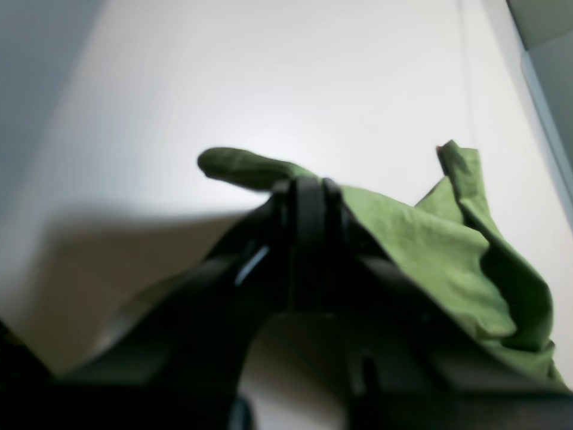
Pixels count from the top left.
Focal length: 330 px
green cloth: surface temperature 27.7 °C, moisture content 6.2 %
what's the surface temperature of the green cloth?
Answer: the green cloth's surface temperature is 27.7 °C.
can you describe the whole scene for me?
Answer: a dark, blurry gripper comes in from the bottom of the frame over a bunched-up green cloth. the cloth lies on a pale, mostly bare surface, with a soft shadow to the left. greyish areas show past the surface at the upper left and upper right.
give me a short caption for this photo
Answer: a dark gripper over a rumpled green cloth on a pale surface.
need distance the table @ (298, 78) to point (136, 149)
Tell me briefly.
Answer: ~13.9cm
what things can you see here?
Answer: a crumpled green cloth, a pale flat surface and a dark gripper reaching in from the bottom.
